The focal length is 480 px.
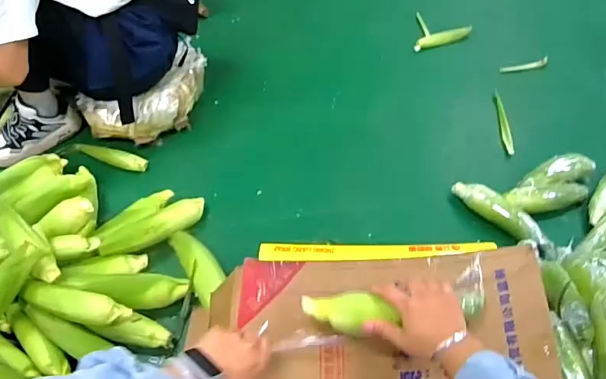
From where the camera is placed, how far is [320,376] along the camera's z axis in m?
0.55

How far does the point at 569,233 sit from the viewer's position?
926 millimetres

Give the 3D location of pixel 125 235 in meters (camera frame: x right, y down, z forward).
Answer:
(-0.310, 0.086, 0.801)

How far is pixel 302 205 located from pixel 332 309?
1.364 ft

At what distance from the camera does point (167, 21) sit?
93.8cm

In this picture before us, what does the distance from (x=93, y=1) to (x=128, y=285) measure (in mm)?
546

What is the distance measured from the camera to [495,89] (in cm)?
124.3

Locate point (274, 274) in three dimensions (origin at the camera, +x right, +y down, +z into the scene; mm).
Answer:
(-36, 117, 648)

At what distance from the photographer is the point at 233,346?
1.576ft

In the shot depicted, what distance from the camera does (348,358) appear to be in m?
0.57

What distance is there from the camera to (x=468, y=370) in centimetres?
44.4

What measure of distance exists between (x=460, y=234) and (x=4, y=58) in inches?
38.01

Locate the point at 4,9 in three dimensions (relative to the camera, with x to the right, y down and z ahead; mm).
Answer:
(-533, -319, 691)

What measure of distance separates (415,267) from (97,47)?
2.366ft

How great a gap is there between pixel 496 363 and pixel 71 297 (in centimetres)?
60.5

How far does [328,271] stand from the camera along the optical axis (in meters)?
0.66

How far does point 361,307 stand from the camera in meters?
0.57
